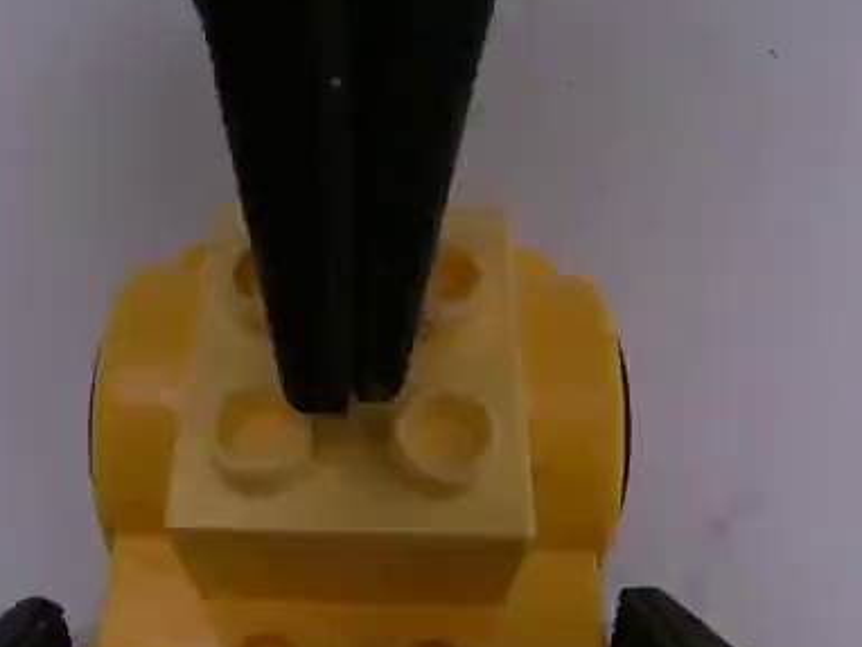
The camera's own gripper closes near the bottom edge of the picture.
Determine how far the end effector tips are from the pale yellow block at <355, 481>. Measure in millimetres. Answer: Roughly 32 mm
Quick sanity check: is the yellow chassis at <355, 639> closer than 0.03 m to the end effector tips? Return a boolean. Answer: True
